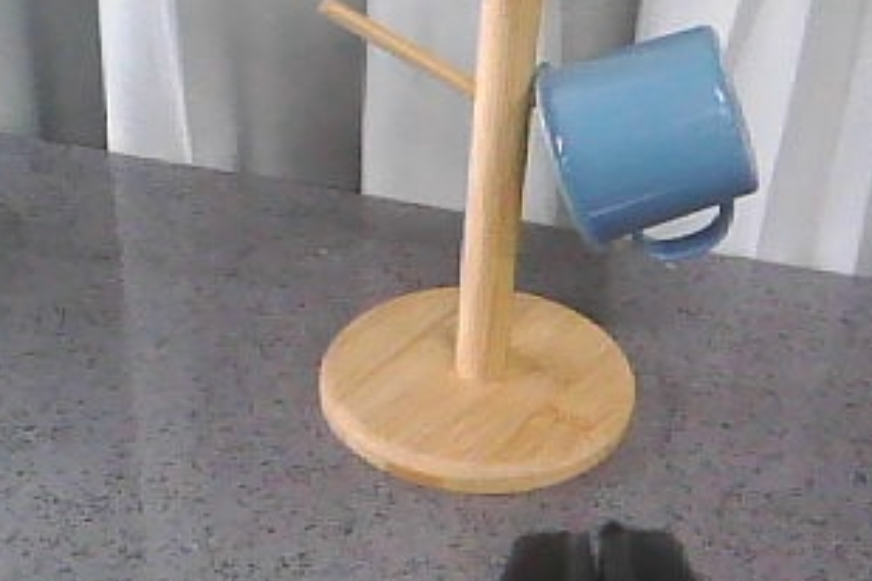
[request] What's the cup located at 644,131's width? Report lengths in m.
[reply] Approx. 0.069 m
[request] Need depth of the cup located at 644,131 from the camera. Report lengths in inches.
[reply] Approx. 19.3 in
